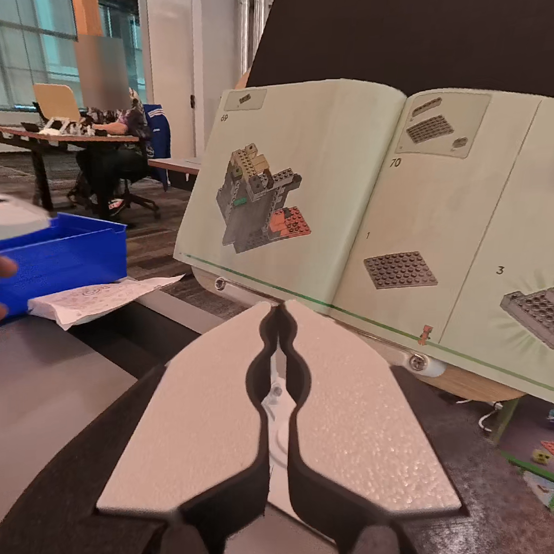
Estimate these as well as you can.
Seen from the camera, pixel (200, 96) lies at a depth of 5179 millimetres.
Relative to the camera, pixel (528, 78) sits at a depth of 269 millimetres.
In this image, the depth of pixel (60, 303) is roughly 576 millimetres.
